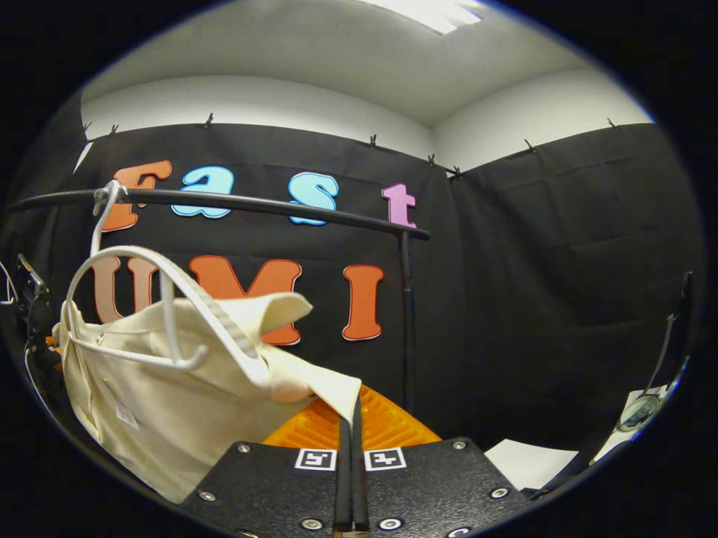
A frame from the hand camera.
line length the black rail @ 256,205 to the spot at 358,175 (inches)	35
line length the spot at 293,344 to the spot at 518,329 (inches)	39
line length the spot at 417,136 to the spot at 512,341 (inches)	96
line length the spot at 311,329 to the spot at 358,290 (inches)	10
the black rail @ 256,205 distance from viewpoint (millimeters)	240
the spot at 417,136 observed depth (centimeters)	223
